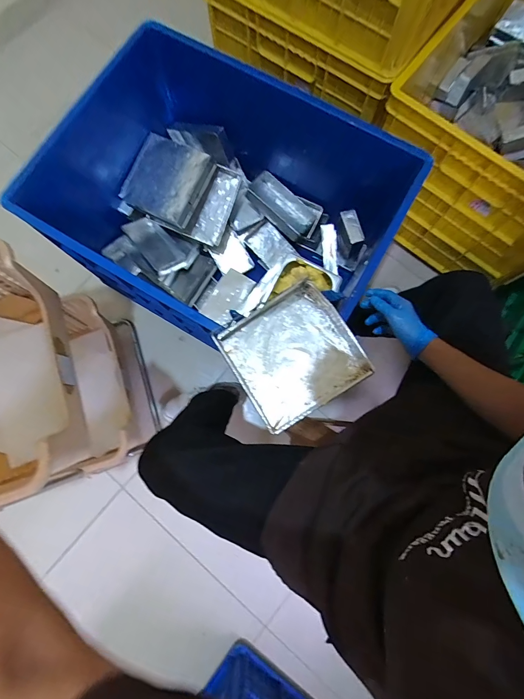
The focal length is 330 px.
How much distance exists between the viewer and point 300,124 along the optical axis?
33.00 inches

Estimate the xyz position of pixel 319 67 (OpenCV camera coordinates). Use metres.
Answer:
(0.148, -0.730, 0.849)

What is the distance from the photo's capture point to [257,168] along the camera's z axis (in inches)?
42.34

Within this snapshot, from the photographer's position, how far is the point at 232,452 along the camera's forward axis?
581 mm

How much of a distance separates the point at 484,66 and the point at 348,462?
1.293 meters

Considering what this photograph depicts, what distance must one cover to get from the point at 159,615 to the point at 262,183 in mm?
1334

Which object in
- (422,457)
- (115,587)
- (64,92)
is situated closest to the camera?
(422,457)

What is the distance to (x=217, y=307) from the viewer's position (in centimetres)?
101.8

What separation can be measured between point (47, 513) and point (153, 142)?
115.3 cm

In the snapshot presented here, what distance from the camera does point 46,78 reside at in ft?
4.859

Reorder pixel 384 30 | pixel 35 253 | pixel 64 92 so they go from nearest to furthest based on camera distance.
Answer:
pixel 384 30
pixel 64 92
pixel 35 253

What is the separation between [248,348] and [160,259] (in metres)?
0.578

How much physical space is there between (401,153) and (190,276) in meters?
0.675

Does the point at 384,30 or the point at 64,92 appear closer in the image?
the point at 384,30

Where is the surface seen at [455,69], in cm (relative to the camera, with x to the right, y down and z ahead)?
(60.9, -88.3, 103.3)

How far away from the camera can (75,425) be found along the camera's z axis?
26.18 inches

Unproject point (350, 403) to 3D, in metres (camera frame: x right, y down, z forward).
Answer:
(0.277, 0.169, 1.024)

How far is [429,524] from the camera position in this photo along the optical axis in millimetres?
395

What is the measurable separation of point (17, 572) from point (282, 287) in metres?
0.823

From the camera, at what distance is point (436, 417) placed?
0.517 m

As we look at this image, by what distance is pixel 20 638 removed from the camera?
206 mm

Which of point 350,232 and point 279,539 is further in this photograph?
point 350,232

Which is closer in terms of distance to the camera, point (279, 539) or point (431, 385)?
point (279, 539)
